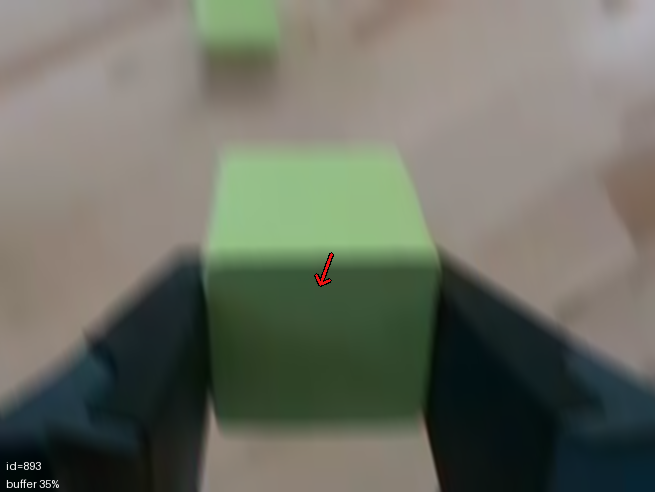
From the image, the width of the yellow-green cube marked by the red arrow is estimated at 3 cm.
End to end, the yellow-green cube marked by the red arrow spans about 4 cm.
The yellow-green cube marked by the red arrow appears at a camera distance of 9 cm.
